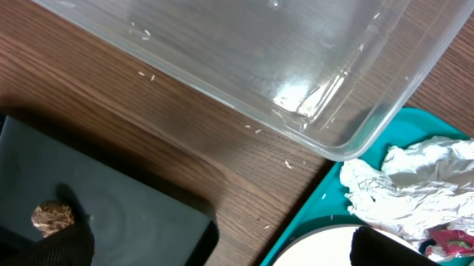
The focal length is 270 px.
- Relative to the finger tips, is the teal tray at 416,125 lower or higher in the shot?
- Higher
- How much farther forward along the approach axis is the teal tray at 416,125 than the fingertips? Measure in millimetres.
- 175 millimetres
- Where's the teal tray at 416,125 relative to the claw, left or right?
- Right
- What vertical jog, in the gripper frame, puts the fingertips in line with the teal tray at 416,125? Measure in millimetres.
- Down 30 millimetres
